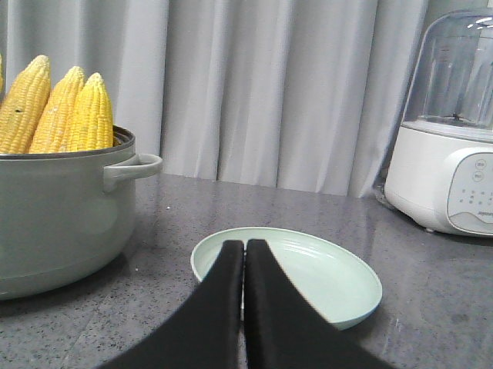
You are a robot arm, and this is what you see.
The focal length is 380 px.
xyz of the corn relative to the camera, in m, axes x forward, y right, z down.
(0.436, -0.214, -0.061)
